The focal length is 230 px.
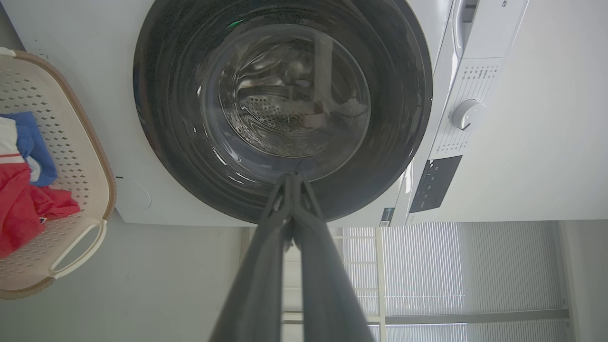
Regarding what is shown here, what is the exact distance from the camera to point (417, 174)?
502 millimetres

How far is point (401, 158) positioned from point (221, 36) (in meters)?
0.366

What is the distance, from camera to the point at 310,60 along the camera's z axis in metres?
0.404

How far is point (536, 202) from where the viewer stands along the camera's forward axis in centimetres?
60.5

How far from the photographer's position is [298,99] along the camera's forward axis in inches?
17.74

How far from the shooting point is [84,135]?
1.283 feet

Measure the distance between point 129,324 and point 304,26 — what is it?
904 mm

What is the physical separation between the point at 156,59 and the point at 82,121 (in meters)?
0.174

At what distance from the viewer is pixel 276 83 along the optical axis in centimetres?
43.6

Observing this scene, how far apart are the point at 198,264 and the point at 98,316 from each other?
54.0 cm

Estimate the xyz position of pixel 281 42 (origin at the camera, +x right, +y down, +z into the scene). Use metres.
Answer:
(-0.033, -0.205, 0.389)

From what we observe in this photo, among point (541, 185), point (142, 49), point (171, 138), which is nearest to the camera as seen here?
point (142, 49)

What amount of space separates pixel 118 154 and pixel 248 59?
34.9 centimetres

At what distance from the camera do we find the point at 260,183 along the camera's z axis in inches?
19.71

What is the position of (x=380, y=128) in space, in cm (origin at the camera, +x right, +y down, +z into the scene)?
(14.4, -6.6, 42.3)

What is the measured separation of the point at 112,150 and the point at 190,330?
0.915 meters

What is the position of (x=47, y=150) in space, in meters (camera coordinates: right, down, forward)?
(-0.450, -0.027, 0.394)

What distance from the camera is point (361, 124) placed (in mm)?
440

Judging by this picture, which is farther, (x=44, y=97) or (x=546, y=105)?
(x=546, y=105)

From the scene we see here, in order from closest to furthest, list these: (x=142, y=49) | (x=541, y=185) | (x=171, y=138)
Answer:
1. (x=142, y=49)
2. (x=171, y=138)
3. (x=541, y=185)

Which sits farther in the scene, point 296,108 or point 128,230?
point 128,230

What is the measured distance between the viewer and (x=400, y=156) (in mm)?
427

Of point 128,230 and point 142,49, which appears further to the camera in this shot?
point 128,230
